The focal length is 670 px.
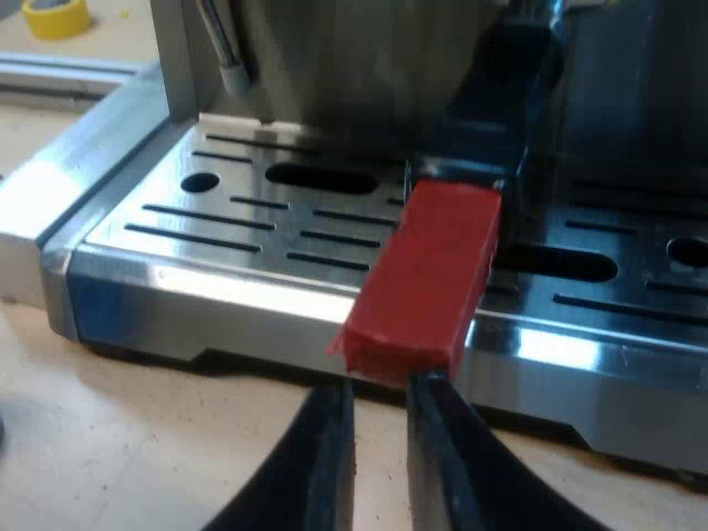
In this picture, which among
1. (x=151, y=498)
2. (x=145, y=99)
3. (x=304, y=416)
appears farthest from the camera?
(x=145, y=99)

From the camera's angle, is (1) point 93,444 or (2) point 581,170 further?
(2) point 581,170

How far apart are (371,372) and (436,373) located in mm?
14

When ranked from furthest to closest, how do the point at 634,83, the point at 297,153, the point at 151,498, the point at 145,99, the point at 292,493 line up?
the point at 145,99 > the point at 297,153 > the point at 634,83 > the point at 151,498 > the point at 292,493

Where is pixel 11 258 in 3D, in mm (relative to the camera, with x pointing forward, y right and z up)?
(332, -172, 9)

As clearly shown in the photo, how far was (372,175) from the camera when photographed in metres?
0.329

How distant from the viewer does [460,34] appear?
311 millimetres

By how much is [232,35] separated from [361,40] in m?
0.066

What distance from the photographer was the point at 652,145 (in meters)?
0.313

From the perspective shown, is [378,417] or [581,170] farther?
[581,170]

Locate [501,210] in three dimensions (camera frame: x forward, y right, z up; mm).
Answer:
(148, 30, 15)

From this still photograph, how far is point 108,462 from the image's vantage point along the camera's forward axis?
28.2 centimetres

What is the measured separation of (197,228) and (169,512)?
0.396 feet

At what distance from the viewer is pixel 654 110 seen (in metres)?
0.303

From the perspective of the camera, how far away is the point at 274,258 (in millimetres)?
287

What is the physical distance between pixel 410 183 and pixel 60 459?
213 mm

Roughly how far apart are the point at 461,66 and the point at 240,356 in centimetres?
17.2

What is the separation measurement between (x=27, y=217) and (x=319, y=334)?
0.163m

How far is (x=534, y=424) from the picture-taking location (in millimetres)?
284

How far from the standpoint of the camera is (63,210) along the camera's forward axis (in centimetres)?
32.9

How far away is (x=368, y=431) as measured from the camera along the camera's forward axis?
0.937 feet

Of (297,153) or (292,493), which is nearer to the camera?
(292,493)

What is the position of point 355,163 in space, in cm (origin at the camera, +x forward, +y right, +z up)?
(33.8, -0.4, 5.7)
